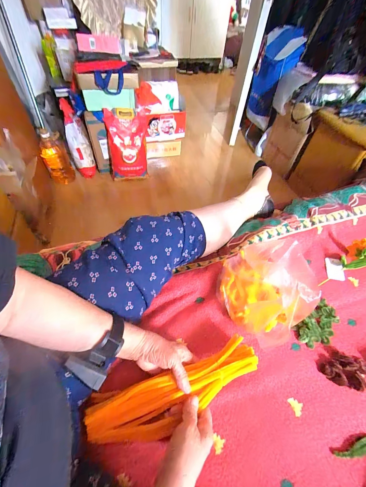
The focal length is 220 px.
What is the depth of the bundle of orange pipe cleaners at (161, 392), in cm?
37.3
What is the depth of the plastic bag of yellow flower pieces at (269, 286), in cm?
44.1
